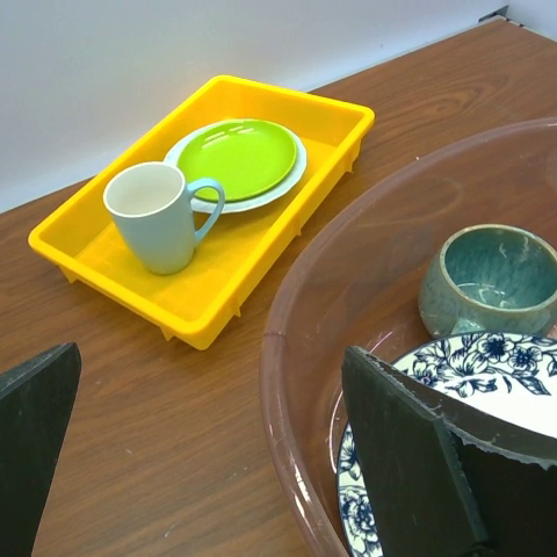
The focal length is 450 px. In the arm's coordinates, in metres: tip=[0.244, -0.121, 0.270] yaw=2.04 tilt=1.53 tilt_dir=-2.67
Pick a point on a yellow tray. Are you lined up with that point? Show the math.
Yellow tray: at (194, 302)
Where the gripper would land, going straight down: (272, 523)
Error right in the image: about -0.069 m
Error up in the image: about 0.215 m
Image right, in the arm's axes = (cos(yaw), sin(yaw)) = (cos(2.04), sin(2.04)) = (-0.452, 0.892)
Image up, in the arm's axes = (-sin(yaw), cos(yaw)) = (-0.892, -0.452)
Move = error right * image right + error up * image up = -0.069 * (-0.452, 0.892) + 0.215 * (-0.892, -0.452) = (-0.161, -0.159) m
New position = tip + move = (0.244, -0.121) + (-0.161, -0.159) = (0.083, -0.280) m
Distance to move = sqrt((-0.161)^2 + (-0.159)^2) = 0.226 m
Lined up (within 0.02 m)? 0.226 >= 0.02, so no
